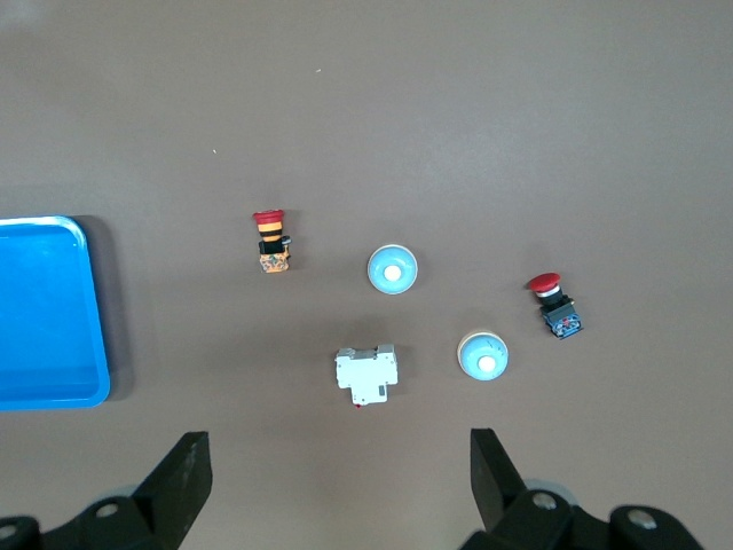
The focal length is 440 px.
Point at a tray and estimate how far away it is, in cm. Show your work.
Pixel: (52, 346)
Edge pixels: (54, 215), (54, 408)
Size in the image = 408 - 215 = 193 px
Physical size ≈ 27.0 cm
Depth = focal length · physical size / size in the image = 440 · 27.0 / 193 = 61.6 cm
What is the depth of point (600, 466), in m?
0.604
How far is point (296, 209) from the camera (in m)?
0.574
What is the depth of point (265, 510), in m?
0.648
